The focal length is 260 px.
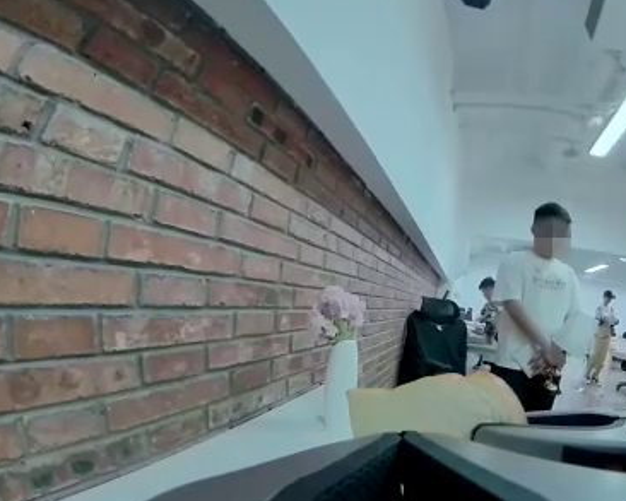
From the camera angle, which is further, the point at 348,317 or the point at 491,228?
the point at 491,228

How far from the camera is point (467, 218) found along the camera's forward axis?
297.6 centimetres

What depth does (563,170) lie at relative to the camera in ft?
7.64

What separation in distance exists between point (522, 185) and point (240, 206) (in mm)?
3573

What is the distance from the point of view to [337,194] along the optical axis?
31.08 inches

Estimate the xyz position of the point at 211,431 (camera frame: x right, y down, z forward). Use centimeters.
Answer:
(-21.5, 31.9, 42.2)

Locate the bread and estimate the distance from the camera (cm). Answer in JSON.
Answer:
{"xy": [430, 404], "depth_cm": 13.4}

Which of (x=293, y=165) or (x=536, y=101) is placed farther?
(x=536, y=101)

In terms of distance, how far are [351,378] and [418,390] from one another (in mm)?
396

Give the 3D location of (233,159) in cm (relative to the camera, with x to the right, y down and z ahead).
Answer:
(-14.5, -16.2, 48.8)

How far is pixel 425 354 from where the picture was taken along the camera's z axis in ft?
4.63

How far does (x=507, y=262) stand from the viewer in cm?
102.7

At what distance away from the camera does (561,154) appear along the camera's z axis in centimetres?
197.6

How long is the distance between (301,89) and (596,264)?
205.40 inches

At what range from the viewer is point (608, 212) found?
2.02m

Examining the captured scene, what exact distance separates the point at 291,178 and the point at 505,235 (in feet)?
10.57

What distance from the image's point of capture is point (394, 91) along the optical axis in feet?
2.42

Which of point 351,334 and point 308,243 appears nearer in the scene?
point 351,334
